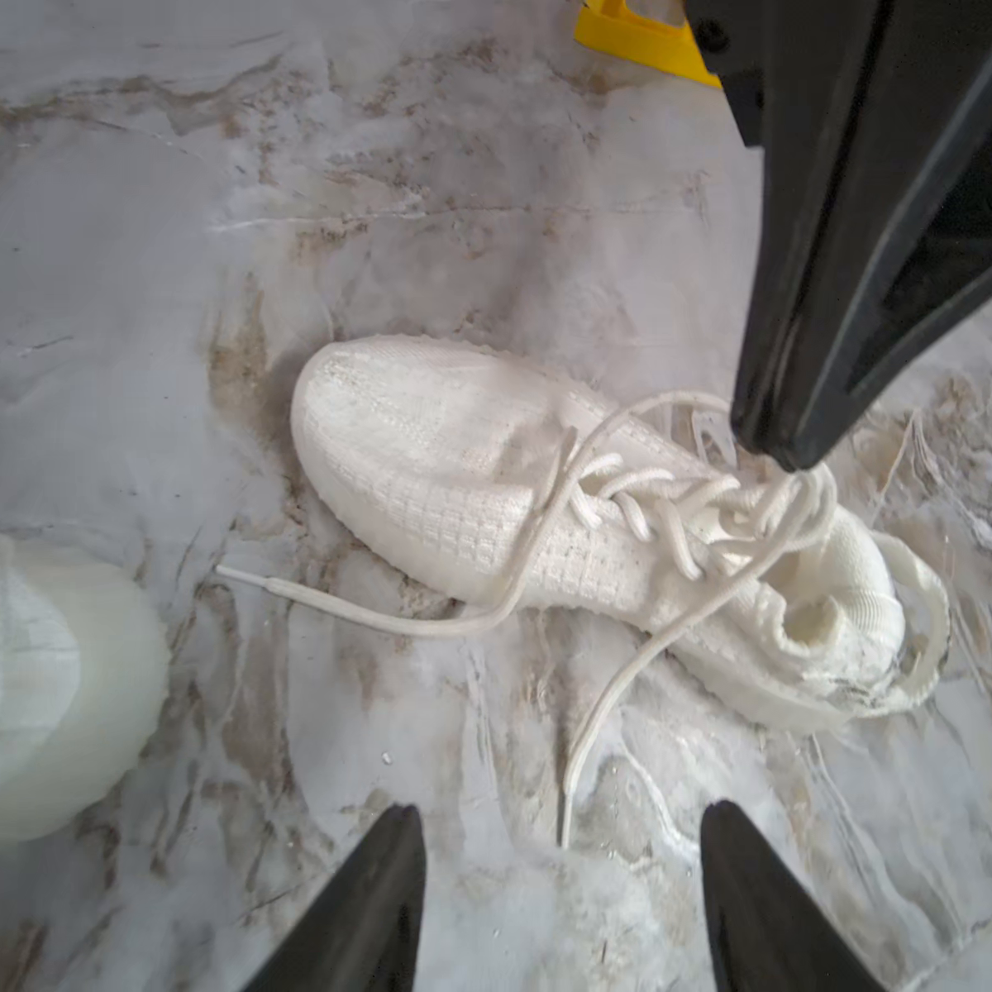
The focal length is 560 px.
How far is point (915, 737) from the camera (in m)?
0.250
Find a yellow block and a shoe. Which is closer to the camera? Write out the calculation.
Yellow block: pixel (613, 35), depth ≈ 29.7 cm
Shoe: pixel (493, 477), depth ≈ 19.3 cm
Depths: 19.3 < 29.7
Closer: shoe
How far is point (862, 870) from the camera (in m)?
0.227
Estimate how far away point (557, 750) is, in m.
0.205
